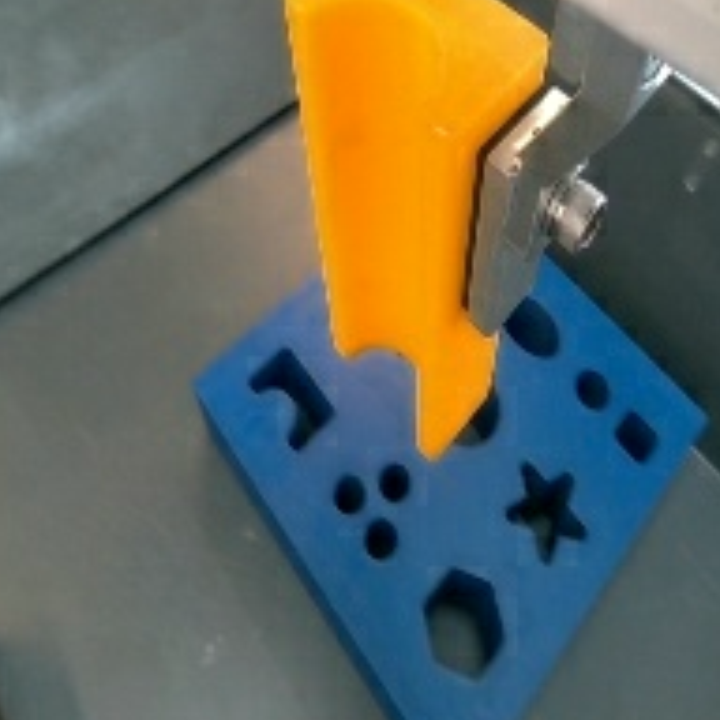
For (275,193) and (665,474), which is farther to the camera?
(275,193)

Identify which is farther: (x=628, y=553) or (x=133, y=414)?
(x=133, y=414)

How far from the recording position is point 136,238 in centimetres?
47.8

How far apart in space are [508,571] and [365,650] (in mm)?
83

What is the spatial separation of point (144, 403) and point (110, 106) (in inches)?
7.49

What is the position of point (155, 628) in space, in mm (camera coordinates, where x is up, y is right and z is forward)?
(-119, -121, 357)

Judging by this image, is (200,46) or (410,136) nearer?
(410,136)

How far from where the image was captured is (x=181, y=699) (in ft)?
1.119

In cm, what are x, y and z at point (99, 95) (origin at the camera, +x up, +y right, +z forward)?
(15.9, -20.8, 46.8)

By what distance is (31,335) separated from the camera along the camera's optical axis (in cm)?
44.0

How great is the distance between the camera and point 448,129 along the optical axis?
103mm

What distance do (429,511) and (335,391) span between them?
0.080 metres

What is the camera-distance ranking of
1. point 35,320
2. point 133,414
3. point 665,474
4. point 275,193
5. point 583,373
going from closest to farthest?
point 665,474 < point 583,373 < point 133,414 < point 35,320 < point 275,193

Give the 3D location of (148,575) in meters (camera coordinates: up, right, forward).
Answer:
(-0.099, -0.130, 0.370)

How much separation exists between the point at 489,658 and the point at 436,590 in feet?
0.147

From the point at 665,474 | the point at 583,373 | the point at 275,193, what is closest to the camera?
the point at 665,474

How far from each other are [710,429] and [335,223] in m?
0.350

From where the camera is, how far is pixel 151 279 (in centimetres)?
46.2

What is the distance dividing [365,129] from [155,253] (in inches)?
14.84

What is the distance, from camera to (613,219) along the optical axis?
39.5 cm

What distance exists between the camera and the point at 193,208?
0.492 m

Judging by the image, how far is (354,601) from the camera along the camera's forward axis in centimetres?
31.3

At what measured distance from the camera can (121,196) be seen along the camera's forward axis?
0.479m
